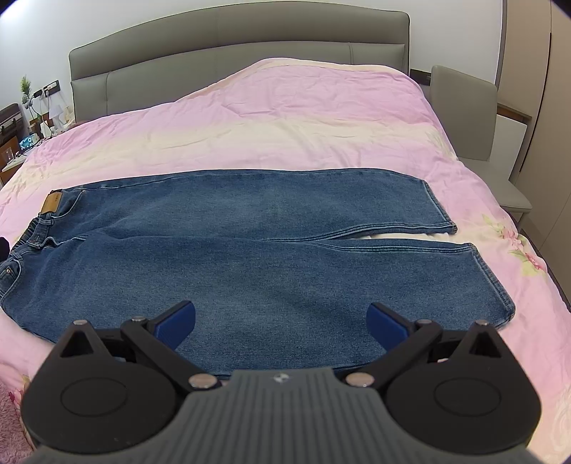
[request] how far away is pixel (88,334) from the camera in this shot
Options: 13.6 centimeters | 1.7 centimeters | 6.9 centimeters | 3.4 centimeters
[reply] 6.9 centimeters
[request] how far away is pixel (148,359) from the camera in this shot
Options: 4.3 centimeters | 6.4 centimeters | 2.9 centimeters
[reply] 6.4 centimeters
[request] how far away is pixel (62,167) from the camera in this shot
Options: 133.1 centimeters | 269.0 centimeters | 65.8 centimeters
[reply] 65.8 centimeters
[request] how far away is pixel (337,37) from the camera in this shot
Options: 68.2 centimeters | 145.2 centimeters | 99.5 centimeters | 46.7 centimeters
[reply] 99.5 centimeters
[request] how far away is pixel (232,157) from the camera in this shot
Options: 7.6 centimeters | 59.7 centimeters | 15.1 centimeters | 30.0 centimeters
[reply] 59.7 centimeters
